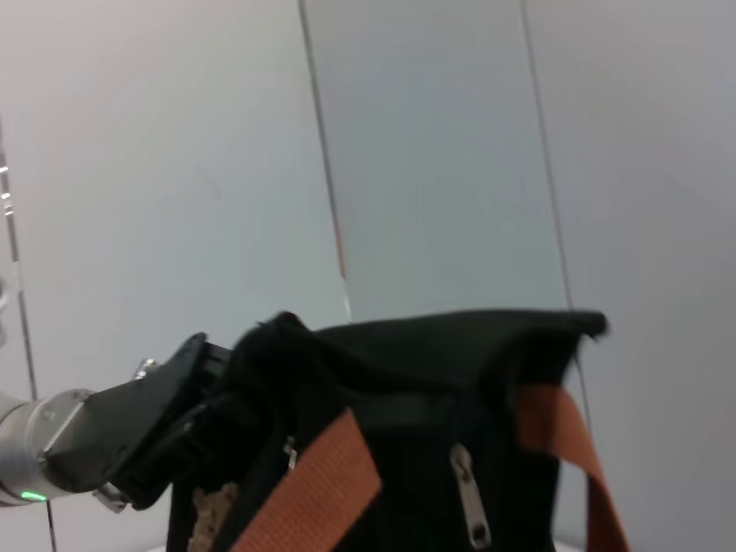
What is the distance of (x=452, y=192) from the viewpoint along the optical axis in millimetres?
832

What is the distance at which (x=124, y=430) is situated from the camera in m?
0.314

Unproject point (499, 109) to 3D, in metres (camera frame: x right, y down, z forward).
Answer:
(0.134, -0.182, 0.758)

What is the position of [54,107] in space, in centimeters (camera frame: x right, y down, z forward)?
(-36.7, -19.5, 80.4)

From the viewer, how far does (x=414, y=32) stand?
831 mm

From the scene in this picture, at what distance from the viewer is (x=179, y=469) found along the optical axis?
0.289 meters

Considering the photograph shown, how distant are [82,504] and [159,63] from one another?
533 millimetres

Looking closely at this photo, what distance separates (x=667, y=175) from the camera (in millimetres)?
625

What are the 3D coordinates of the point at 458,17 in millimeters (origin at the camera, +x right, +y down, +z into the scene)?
(91, -288, 776)

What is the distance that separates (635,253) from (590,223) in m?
0.055

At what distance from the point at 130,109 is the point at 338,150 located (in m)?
0.276

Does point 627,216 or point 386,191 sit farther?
point 386,191

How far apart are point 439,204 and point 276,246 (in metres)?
0.234

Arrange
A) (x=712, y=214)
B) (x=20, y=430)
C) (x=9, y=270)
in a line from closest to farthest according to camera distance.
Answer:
(x=20, y=430) < (x=712, y=214) < (x=9, y=270)

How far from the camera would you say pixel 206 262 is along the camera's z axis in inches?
34.93

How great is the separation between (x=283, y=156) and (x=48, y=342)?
37.2 centimetres

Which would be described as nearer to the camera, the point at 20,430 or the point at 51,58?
the point at 20,430

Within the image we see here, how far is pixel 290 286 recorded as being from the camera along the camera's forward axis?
3.098 feet

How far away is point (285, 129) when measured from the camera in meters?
0.949

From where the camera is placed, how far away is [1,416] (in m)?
0.393

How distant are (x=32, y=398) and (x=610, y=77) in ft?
2.272

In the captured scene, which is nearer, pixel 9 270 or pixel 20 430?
pixel 20 430

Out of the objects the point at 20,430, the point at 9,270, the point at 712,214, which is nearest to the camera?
the point at 20,430
